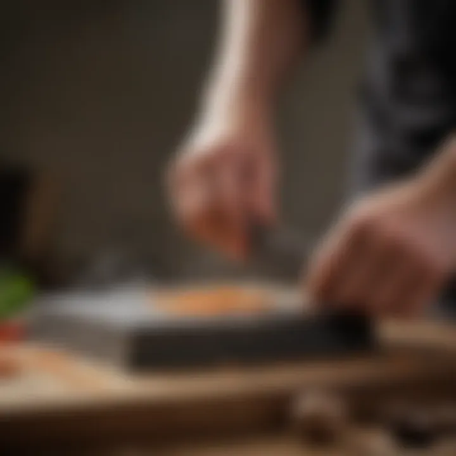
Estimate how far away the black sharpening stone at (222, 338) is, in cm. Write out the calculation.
Edge pixels: (27, 329), (372, 329)
Real size: about 24.5 cm
Size in the image = 372 - 27 = 345 px
Focal length: about 2170 px
Distance from the camera = focal length * real size / size in the image = 2170 * 24.5 / 345 = 154.1 cm
